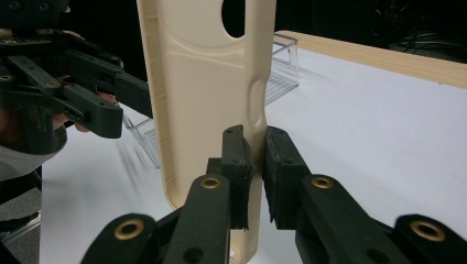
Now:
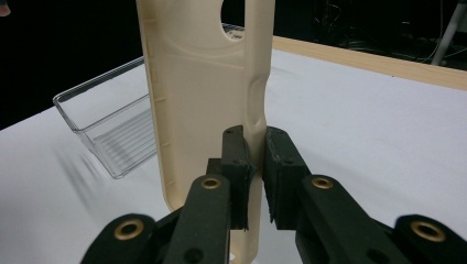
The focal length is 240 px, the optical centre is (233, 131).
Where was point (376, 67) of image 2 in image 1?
[425, 72]
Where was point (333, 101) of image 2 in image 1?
[365, 109]
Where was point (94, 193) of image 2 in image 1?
[141, 179]
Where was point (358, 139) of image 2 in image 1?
[384, 150]
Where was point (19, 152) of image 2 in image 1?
[91, 140]
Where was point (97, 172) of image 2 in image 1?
[145, 162]
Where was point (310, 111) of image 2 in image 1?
[339, 118]
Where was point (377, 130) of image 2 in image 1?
[407, 142]
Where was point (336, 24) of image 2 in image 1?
[403, 15]
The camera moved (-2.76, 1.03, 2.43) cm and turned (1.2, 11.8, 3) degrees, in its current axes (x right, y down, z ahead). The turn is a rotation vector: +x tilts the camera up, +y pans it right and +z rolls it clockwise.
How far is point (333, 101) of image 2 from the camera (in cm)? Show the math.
In image 1: (365, 109)
Lens distortion: small
With the camera's turn undone = (365, 109) rotated by (-1.2, -11.8, -3) degrees = (305, 111)
Shift in x = 305 − 333 = -28 px
Pixels from centre = 305 − 233 = 72 px
Depth = (focal length × move right − pixels from centre × move ahead) ÷ shift = (240 × (-2.76) − 72 × 2.43) ÷ (-28) = (-662.4 − 174.96) ÷ (-28) = -837.36 ÷ (-28) = 29.9 cm
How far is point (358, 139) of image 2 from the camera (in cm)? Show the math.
In image 1: (384, 150)
Lens distortion: small
With the camera's turn undone = (384, 150) rotated by (-1.2, -11.8, -3) degrees = (323, 147)
Shift in x = 323 − 358 = -35 px
Pixels from centre = 323 − 233 = 90 px
Depth = (focal length × move right − pixels from centre × move ahead) ÷ shift = (240 × (-2.76) − 90 × 2.43) ÷ (-35) = (-662.4 − 218.7) ÷ (-35) = -881.1 ÷ (-35) = 25.2 cm
